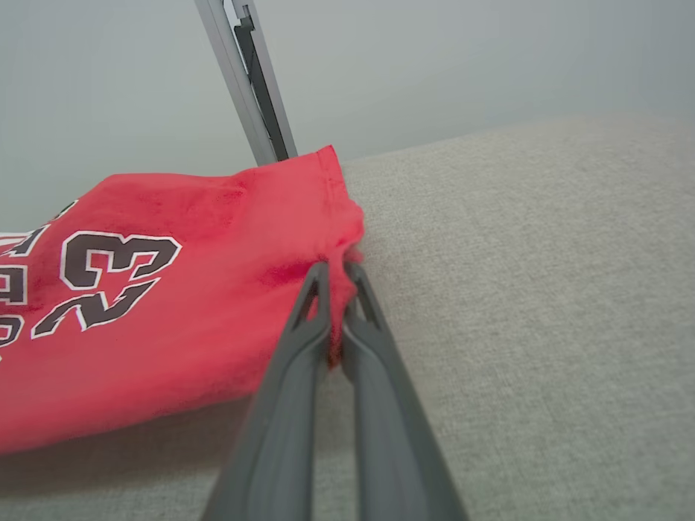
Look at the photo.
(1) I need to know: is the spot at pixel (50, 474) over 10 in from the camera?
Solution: No
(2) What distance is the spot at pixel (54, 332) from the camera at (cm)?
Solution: Roughly 21.2 cm from the viewpoint.
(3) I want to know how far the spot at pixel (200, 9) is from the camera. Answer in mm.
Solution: I'd estimate 515 mm.
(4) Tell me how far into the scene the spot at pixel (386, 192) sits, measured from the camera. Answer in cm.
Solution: It's 28.0 cm away.
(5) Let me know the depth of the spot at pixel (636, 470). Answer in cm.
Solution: 11.6 cm or so.
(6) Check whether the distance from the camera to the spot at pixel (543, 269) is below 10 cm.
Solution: No
